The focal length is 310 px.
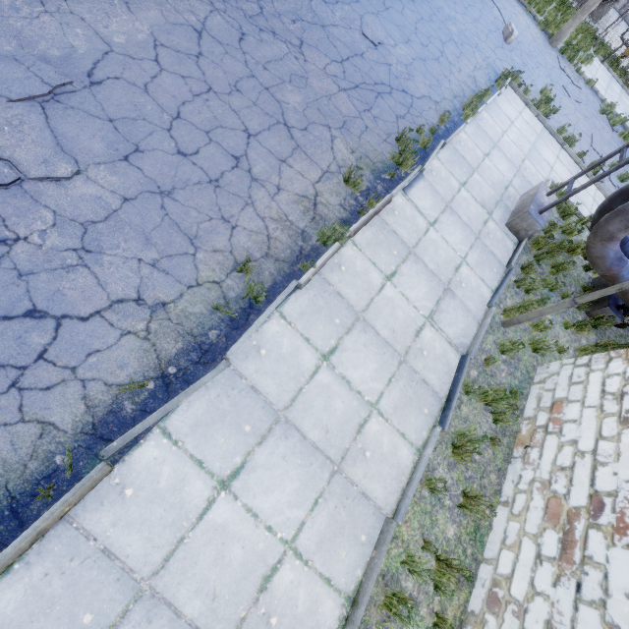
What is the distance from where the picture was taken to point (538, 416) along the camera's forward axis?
18.4 ft

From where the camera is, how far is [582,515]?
158 inches

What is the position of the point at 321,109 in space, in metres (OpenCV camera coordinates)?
(0.15, -4.12, 6.32)

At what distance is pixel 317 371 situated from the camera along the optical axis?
4.39 m

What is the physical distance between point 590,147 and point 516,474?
14.6m

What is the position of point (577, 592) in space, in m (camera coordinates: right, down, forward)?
(2.93, 3.09, 3.50)

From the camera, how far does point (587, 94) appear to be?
607 inches

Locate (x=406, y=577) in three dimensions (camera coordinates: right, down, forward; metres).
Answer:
(1.16, 3.32, 3.97)

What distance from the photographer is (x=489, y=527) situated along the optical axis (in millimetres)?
4746

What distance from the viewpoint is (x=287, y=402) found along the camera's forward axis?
13.3 feet

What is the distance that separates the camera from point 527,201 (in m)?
7.91

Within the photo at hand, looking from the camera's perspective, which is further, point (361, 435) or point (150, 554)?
point (361, 435)

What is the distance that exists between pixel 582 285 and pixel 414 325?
21.3ft

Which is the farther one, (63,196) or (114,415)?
(63,196)

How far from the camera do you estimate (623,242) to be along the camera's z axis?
7.64 metres

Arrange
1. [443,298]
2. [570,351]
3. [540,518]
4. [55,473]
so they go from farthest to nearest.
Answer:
[570,351], [443,298], [540,518], [55,473]

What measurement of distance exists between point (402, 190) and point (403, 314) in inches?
110

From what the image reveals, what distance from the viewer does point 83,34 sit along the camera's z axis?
457cm

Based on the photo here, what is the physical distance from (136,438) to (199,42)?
21.1ft

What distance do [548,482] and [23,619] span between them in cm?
616

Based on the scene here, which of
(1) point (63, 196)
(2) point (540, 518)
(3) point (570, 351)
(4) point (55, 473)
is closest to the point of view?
(4) point (55, 473)

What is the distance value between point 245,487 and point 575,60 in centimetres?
2505

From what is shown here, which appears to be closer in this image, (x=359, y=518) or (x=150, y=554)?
(x=150, y=554)
